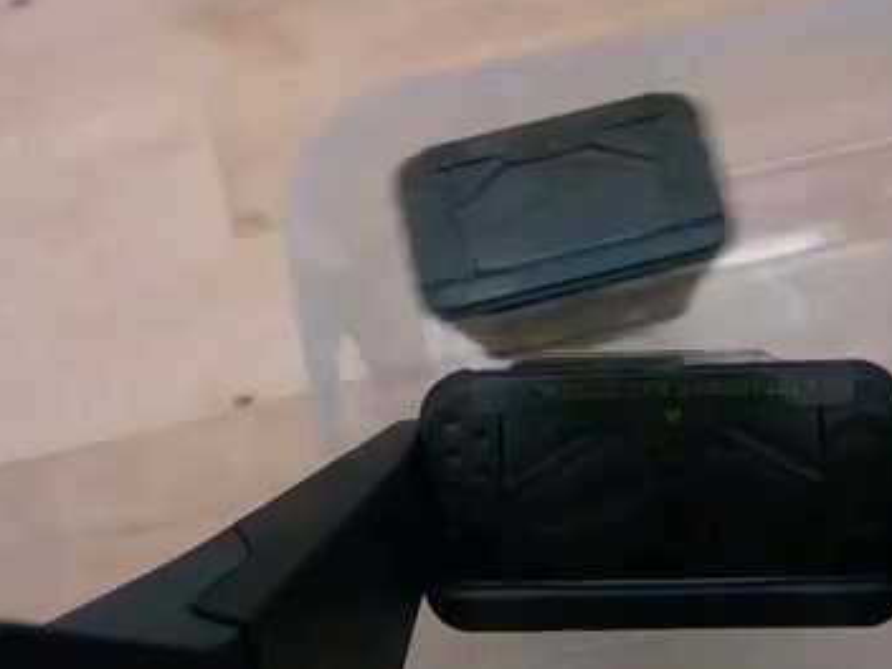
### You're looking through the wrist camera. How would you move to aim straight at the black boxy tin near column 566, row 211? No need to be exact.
For the TCP to aim directly at the black boxy tin, the required in-plane correction is 11 millimetres left and 23 millimetres up.

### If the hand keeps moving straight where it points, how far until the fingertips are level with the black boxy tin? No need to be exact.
The forward offset of the black boxy tin from the gripper's fingertips along the gripper's axis is 46 millimetres.

